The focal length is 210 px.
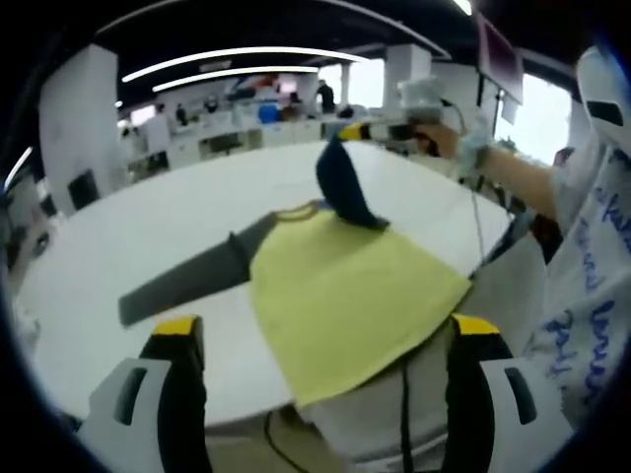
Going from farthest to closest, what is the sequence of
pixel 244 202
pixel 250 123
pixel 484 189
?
pixel 250 123 → pixel 484 189 → pixel 244 202

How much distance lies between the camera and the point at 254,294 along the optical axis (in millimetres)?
324

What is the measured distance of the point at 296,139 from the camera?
8.081ft

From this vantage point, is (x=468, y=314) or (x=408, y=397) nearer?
(x=408, y=397)

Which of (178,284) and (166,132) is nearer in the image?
(178,284)

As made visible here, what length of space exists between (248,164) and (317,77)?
6.648 metres

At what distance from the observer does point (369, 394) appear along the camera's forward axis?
0.651ft

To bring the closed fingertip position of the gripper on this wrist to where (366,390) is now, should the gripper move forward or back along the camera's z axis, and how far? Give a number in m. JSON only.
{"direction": "forward", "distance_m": 0.079}

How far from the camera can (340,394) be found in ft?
0.649

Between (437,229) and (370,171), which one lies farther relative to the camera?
(370,171)

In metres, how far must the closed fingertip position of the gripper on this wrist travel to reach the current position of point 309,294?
0.217

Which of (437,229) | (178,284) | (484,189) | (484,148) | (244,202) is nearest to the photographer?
(484,148)

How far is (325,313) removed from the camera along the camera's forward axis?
0.996ft

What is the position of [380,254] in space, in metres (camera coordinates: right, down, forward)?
(0.115, 0.048, 0.418)

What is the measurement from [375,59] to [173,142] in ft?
16.422

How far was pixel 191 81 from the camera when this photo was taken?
3.896m

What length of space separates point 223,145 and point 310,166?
8.980ft

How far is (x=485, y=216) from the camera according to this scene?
22.63 inches

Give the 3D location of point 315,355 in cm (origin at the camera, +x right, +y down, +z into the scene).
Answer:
(-1.1, 16.6, 24.6)

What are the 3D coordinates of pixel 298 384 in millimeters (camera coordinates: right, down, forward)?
(-32, 191, 209)

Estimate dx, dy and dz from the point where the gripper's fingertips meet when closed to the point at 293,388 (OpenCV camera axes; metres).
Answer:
(-0.035, 0.144, 0.080)

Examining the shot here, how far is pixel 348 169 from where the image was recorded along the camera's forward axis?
37.9 centimetres

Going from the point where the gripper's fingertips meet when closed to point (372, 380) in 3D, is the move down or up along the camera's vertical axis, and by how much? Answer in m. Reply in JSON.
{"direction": "down", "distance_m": 0.141}

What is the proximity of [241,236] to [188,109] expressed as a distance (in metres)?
6.464

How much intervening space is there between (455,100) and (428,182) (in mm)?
4356

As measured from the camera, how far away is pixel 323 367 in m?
0.232

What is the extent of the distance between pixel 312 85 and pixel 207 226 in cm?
664.7
